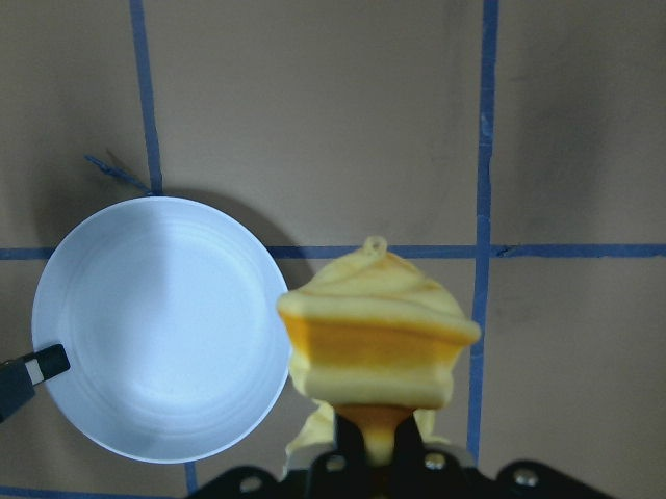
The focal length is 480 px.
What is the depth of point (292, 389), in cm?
40.9
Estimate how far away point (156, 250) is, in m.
0.384
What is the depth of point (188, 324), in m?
0.399
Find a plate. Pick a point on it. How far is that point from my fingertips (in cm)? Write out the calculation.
Where the fingertips would meet: at (370, 423), depth ≈ 16.0 cm
Plate: at (158, 293), depth ≈ 39.5 cm
Forward = object depth - fingertip depth = 39.5 - 16.0 = 23.5 cm
Right of the fingertips ≈ -15.6 cm
Down from the fingertips ≈ -2.2 cm
Distance = √(forward² + right² + down²) = √(23.5² + (-15.6)² + (-2.2)²) = 28.3 cm
